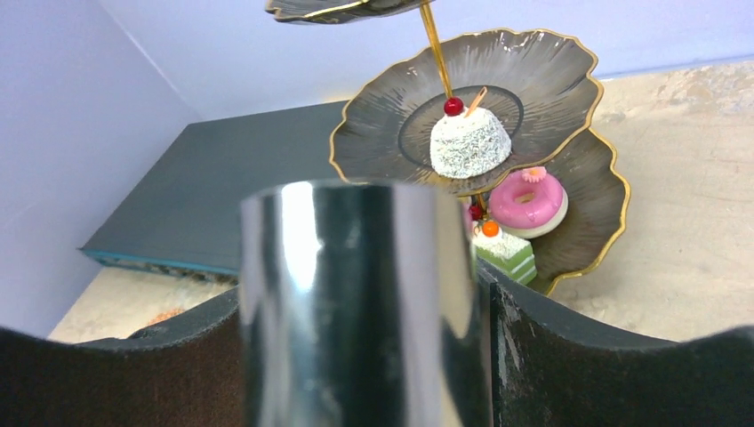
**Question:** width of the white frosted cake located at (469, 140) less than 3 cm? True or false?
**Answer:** false

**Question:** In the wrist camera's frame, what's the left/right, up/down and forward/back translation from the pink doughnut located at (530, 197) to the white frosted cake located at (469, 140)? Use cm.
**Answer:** 7.3 to the left / 3.1 up / 9.2 back

